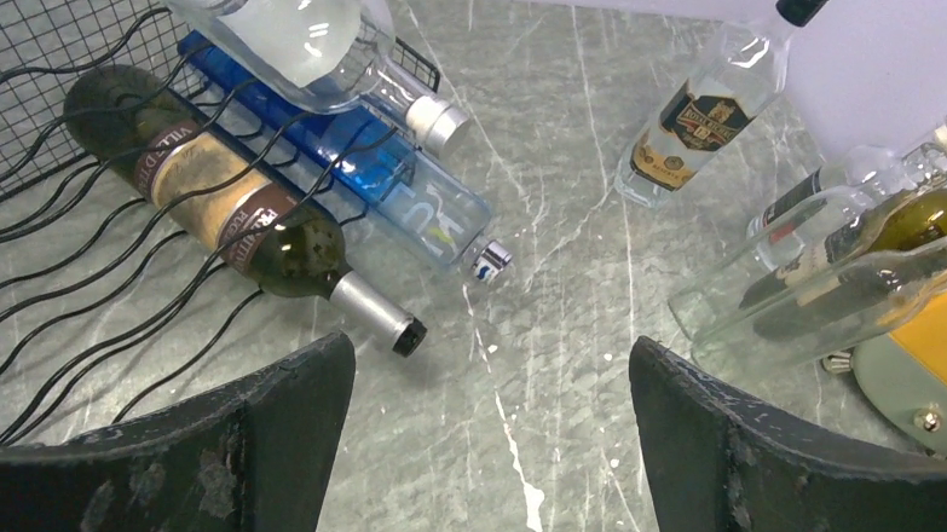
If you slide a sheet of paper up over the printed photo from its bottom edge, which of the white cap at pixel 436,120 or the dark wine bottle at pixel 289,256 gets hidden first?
the dark wine bottle
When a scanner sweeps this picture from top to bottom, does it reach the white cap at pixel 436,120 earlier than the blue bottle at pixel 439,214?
yes
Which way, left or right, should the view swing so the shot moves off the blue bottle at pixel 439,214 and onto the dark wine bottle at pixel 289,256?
left
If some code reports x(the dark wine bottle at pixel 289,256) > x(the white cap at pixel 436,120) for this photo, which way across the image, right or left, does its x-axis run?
left
